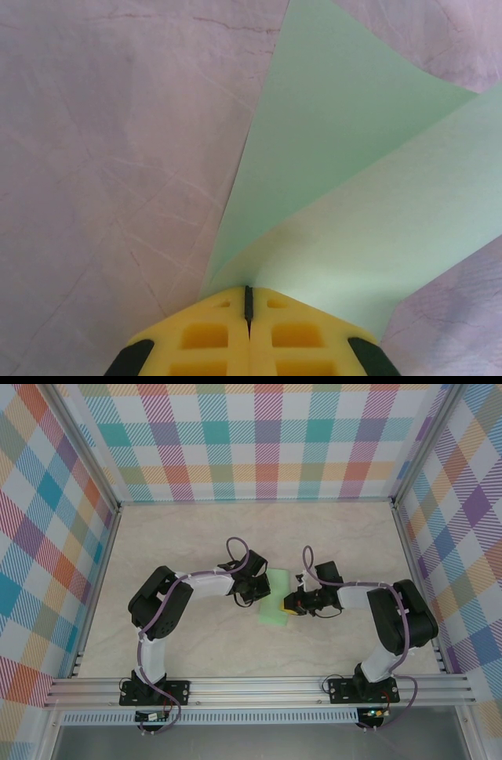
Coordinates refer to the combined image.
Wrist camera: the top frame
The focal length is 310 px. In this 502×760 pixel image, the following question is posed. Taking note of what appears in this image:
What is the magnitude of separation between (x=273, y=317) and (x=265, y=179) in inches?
1.38

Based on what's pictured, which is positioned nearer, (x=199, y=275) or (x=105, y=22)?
(x=105, y=22)

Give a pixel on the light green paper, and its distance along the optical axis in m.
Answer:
(337, 197), 0.099 m

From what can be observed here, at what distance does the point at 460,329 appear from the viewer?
0.653ft

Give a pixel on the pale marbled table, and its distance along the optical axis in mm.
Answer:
[103,156], 63 mm

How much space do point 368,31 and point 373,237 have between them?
7.0 centimetres

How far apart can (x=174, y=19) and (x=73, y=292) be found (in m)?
0.063

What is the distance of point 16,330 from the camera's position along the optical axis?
0.211 ft

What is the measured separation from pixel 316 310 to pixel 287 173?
3.7cm

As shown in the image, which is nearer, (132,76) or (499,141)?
(132,76)

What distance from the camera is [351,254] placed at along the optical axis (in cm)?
11.1

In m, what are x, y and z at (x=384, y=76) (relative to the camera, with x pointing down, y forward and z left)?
(-0.035, 0.096, -0.043)

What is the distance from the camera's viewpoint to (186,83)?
68 mm

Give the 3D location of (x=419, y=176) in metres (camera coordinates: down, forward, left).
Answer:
(-0.005, 0.116, -0.066)

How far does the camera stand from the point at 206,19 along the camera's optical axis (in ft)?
0.216

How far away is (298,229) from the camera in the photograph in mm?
95

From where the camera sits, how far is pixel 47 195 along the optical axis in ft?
0.197

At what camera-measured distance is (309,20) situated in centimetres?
7.9

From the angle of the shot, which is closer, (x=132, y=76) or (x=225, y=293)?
(x=132, y=76)
